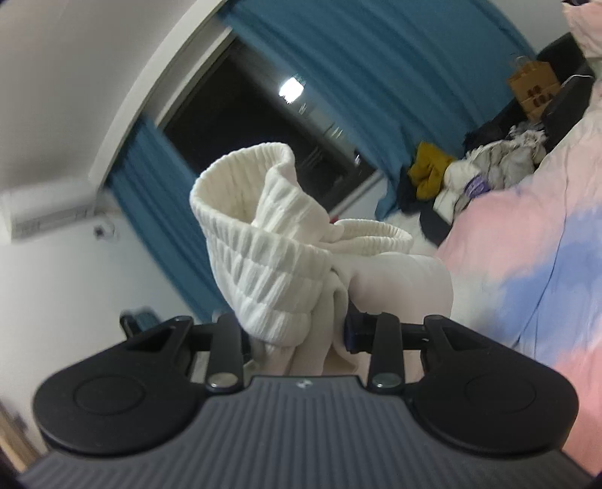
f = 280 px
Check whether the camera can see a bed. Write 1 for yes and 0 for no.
1
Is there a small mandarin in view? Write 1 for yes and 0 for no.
0
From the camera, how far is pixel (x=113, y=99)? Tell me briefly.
Pixel (x=113, y=99) sits about 5.4 feet away.
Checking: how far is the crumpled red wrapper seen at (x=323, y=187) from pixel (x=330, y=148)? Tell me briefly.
I can't see the crumpled red wrapper here.
